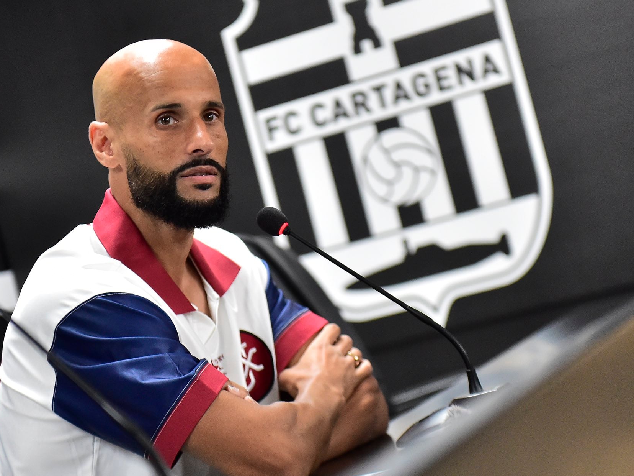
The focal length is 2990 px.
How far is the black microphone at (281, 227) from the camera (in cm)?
352.8
